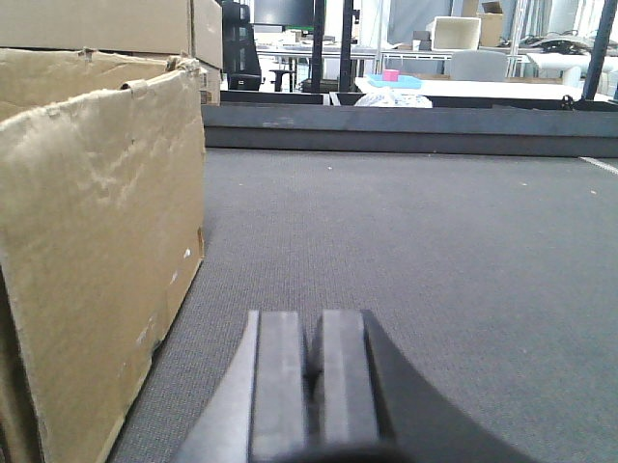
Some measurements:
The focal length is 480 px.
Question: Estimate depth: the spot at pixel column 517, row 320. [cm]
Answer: 40.6 centimetres from the camera.

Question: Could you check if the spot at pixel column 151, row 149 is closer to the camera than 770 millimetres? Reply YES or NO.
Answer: YES.

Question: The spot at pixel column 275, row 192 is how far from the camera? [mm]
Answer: It's roughly 710 millimetres from the lens.

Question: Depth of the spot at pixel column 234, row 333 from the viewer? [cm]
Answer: It's about 37.2 centimetres away.

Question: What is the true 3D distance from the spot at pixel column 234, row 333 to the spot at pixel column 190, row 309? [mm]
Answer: Close to 54 millimetres.

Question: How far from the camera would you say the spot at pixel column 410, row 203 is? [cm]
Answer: Roughly 67.8 centimetres.

